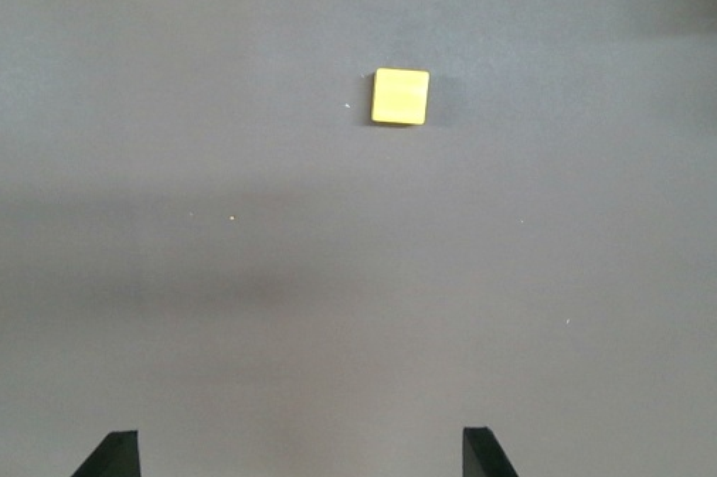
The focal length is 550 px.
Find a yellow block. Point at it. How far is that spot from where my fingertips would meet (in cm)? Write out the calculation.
Where the fingertips would meet: pixel (301, 439), depth ≈ 16.4 cm
Yellow block: pixel (401, 89), depth ≈ 52.6 cm
Forward = object depth - fingertip depth = 52.6 - 16.4 = 36.2 cm
Right of the fingertips ≈ 7.2 cm
Down from the fingertips ≈ -20.4 cm
Straight-line distance = √(forward² + right² + down²) = √(36.2² + 7.2² + (-20.4)²) = 42.2 cm
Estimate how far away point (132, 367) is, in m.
0.64
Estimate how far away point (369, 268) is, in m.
0.60
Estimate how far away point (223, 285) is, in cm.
61.4
